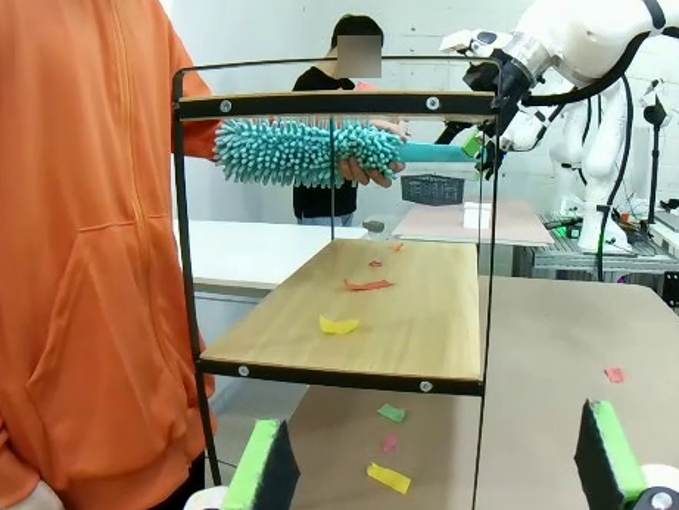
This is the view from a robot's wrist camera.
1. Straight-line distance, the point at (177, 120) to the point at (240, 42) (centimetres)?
233.1 cm
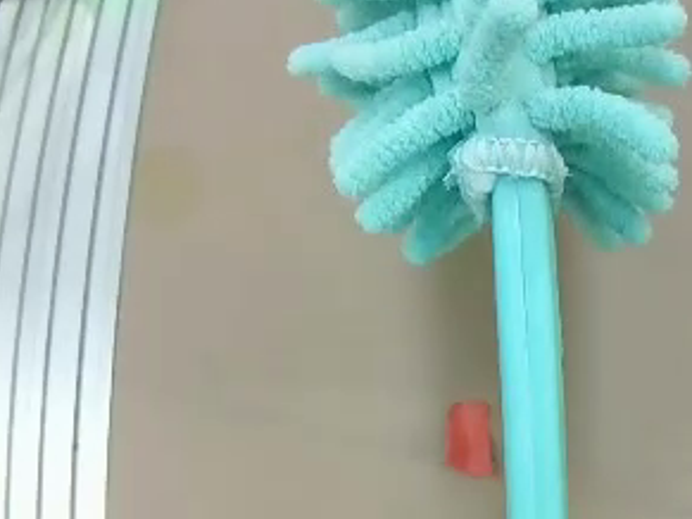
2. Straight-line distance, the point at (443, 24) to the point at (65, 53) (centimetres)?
65.7 cm
